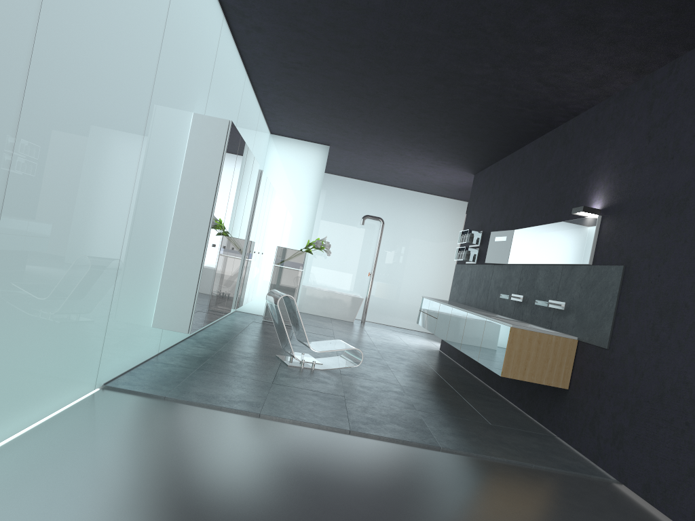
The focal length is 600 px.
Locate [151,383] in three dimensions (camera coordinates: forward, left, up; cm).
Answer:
(529, 173, -97)

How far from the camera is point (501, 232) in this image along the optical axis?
31.6ft

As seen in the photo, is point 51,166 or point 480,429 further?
point 480,429

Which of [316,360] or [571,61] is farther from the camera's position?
[316,360]

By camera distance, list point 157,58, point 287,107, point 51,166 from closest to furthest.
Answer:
point 51,166 < point 157,58 < point 287,107

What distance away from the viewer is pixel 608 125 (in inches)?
262

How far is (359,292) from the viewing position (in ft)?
54.3

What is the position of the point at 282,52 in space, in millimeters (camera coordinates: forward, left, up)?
(7423, 800, 2728)

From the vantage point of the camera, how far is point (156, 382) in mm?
5368

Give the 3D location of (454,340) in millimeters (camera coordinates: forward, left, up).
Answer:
(8580, -1524, -950)

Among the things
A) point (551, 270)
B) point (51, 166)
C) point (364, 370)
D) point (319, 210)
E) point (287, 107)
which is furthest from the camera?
point (319, 210)

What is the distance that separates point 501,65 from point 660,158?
1969mm

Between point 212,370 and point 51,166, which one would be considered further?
point 212,370

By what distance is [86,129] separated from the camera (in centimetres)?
368

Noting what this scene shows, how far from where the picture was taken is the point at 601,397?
5.64 meters

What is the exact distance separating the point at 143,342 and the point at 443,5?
4.23 meters

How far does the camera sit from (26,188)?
10.2 ft

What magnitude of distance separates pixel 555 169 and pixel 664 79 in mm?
2428

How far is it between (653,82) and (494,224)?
4732mm

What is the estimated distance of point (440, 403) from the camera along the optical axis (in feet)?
22.9

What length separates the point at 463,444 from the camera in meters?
5.31

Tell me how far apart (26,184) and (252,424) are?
8.15 ft

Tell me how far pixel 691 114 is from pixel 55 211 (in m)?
4.95
